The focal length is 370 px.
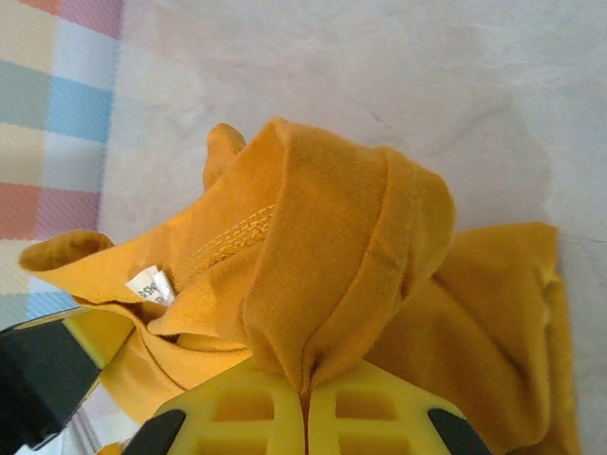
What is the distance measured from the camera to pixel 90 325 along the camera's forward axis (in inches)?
8.15

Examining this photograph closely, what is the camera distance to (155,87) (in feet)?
1.50

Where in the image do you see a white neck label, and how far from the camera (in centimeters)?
(147, 283), 12.3 centimeters

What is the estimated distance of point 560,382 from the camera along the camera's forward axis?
0.444 ft

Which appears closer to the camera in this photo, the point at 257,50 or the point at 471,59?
the point at 471,59

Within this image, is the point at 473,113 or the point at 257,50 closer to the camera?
the point at 473,113

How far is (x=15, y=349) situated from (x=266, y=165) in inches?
7.96

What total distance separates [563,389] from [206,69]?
1.202 ft

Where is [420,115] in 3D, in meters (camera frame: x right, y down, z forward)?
(0.063, -0.059, 0.192)

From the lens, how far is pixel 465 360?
0.14 meters

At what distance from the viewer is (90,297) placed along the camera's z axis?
7.08 inches

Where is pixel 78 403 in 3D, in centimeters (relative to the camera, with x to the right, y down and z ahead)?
(-12.2, 9.7, 20.5)

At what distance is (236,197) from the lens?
8.4 centimetres

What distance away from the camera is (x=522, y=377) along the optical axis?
0.448 ft

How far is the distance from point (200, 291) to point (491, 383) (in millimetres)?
115

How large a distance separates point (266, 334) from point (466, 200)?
136 millimetres

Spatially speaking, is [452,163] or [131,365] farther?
[131,365]

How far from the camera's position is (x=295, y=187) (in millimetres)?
70
